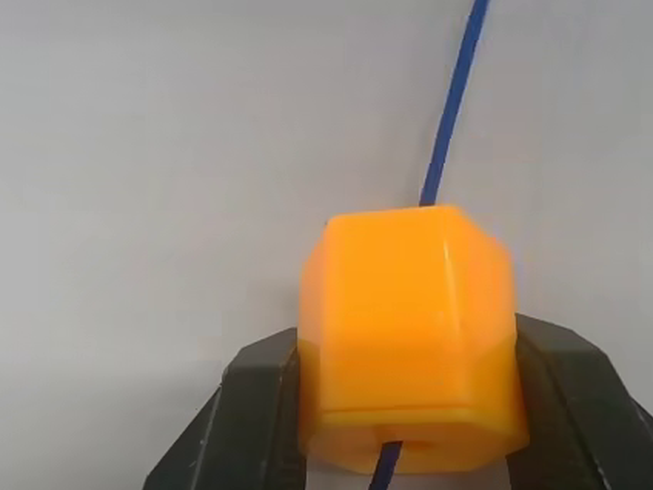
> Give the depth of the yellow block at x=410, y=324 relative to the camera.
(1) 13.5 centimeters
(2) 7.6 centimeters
2
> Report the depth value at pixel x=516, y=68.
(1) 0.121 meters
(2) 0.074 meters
1
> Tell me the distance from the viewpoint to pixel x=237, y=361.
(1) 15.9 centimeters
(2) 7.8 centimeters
2
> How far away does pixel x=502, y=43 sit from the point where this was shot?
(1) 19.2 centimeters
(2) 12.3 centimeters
2
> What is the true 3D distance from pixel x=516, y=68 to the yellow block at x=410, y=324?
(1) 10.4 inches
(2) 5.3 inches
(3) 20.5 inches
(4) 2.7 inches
4
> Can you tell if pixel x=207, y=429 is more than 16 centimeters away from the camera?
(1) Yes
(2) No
2
